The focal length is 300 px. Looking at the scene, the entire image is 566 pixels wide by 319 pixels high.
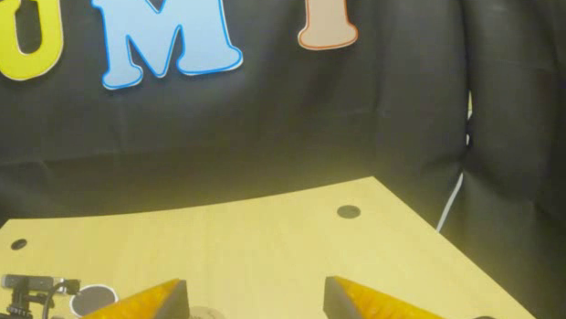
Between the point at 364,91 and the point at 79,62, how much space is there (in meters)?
0.659

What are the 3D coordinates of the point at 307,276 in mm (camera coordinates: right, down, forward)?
(43, 210, 448)

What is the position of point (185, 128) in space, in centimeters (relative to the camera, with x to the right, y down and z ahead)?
(-21.0, -7.9, 62.8)

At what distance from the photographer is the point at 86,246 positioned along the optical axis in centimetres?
53.5

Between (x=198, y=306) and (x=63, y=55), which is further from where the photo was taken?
(x=63, y=55)

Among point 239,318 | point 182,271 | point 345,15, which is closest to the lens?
point 239,318

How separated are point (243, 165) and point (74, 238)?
459 mm

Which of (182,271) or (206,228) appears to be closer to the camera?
(182,271)

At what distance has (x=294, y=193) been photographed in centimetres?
72.7

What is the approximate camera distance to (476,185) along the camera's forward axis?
2.184ft

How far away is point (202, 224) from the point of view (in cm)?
61.9

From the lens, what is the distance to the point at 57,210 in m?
0.667

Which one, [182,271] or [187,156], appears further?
[187,156]

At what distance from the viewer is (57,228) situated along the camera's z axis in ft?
1.977

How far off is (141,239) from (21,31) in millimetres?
671

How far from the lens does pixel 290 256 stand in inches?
19.70

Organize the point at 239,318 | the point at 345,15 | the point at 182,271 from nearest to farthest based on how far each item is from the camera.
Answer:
the point at 239,318, the point at 182,271, the point at 345,15

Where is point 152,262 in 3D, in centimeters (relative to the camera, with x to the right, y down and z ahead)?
(-23.9, 21.8, 49.2)

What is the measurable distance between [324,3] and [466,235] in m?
0.748

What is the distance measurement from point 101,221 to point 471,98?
3.228 feet

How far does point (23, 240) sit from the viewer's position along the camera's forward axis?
53.4 cm

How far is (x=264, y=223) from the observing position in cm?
60.9

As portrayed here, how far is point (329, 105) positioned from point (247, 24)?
0.267 m
